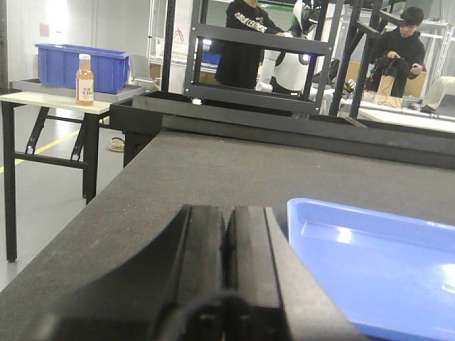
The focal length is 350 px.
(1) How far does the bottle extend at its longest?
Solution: 0.19 m
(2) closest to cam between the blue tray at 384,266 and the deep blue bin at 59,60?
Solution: The blue tray
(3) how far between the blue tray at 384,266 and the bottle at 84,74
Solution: 1.18 m
